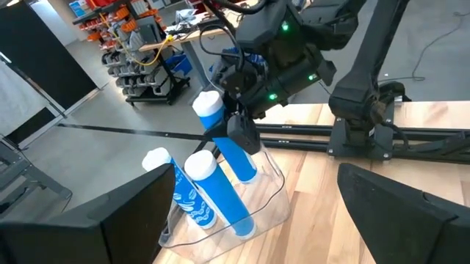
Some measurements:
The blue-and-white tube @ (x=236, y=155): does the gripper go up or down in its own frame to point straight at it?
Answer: down
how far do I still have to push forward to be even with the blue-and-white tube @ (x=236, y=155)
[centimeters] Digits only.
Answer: 30.9
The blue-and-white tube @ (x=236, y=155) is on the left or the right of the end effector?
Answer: left
